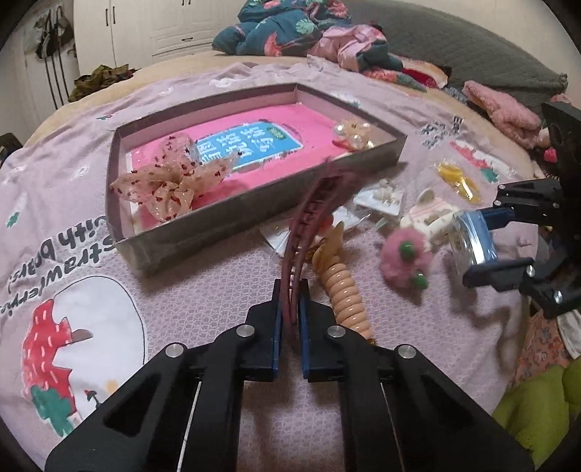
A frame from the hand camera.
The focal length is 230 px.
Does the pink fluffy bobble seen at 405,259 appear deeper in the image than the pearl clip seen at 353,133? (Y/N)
N
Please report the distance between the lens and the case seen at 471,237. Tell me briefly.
About 0.115 m.
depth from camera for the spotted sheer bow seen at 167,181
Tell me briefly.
0.158 m, roughly.
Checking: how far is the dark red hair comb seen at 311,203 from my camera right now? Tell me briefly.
It's roughly 0.115 m from the lens.
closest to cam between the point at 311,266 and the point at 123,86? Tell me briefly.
Looks like the point at 311,266.
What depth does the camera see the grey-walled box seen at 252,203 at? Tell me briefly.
Maybe 0.151 m.
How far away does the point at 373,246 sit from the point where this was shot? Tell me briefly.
Roughly 0.164 m from the viewpoint.
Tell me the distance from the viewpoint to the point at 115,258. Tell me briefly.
I'd say 0.141 m.
